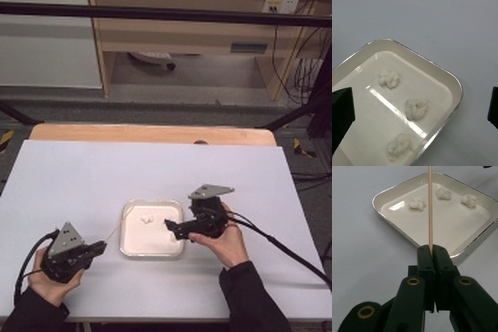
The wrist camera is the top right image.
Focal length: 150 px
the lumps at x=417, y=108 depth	16.0 centimeters
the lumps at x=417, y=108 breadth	2.3 centimeters
